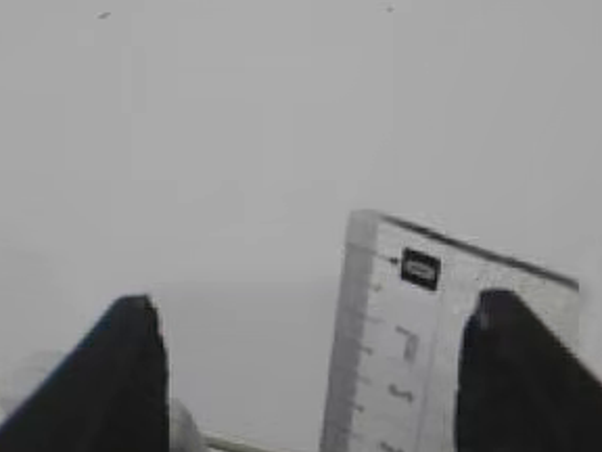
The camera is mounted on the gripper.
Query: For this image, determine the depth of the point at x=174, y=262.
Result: 32.9 cm from the camera.
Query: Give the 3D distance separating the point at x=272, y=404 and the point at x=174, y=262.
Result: ~6.2 cm
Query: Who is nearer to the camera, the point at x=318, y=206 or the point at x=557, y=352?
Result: The point at x=557, y=352 is closer to the camera.
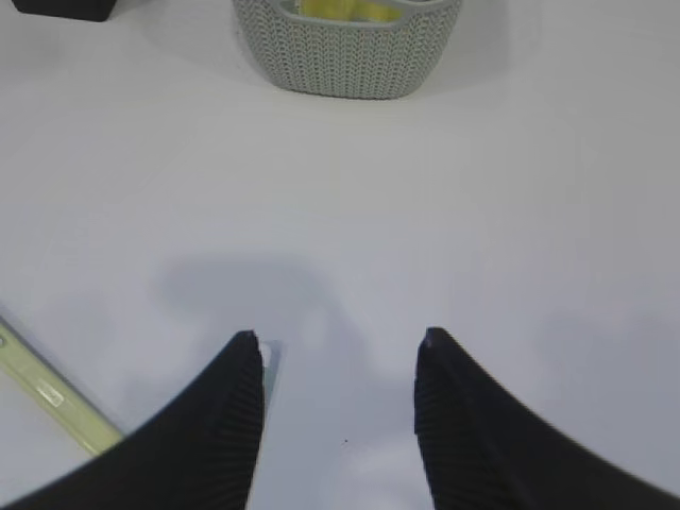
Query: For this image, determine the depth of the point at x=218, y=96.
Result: 37.8 cm from the camera.
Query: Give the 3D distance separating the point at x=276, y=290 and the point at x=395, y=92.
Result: ~16.6 cm
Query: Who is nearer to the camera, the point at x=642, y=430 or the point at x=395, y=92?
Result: The point at x=642, y=430 is closer to the camera.
